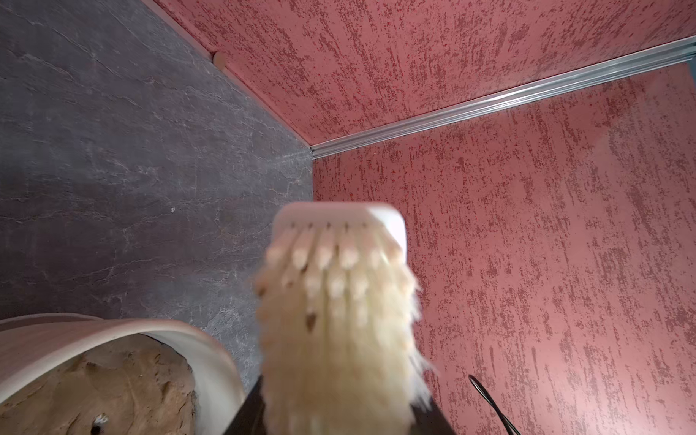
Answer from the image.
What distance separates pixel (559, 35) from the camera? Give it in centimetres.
It's about 55.4 centimetres away.

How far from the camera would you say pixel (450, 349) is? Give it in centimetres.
66.9 centimetres from the camera.

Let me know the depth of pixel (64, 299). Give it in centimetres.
Depth: 24.6 centimetres.

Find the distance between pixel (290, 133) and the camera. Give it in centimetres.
Approximately 72.2 centimetres.

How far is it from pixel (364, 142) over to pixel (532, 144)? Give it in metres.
Around 0.462 metres.

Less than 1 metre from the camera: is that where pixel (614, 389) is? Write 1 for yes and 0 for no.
1

